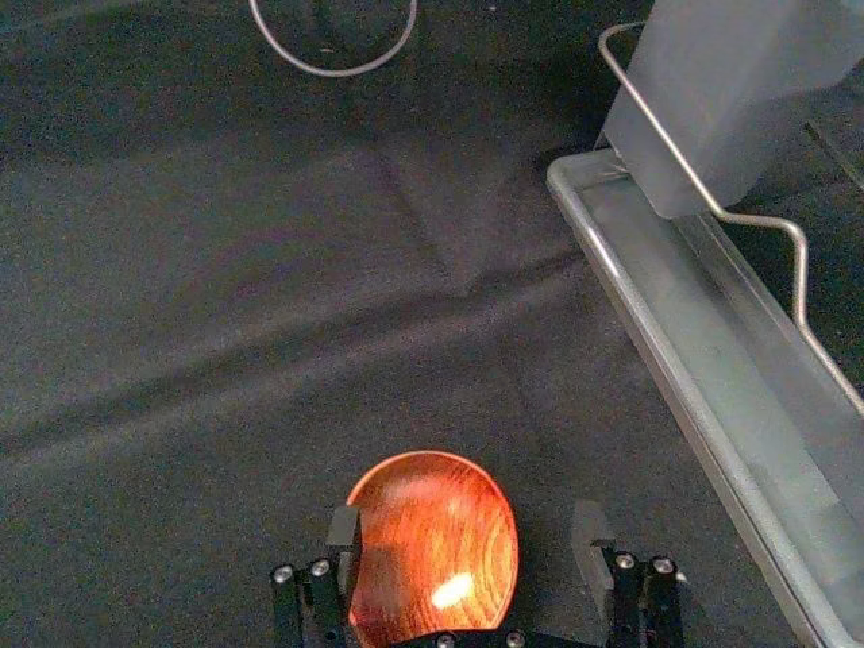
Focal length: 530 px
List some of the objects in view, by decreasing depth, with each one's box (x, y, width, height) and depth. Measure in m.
gray metal tray: [548, 150, 316, 497]; 0.217 m
brown wooden bowl: [348, 451, 170, 197]; 0.189 m
gray plastic box: [603, 0, 261, 219]; 0.172 m

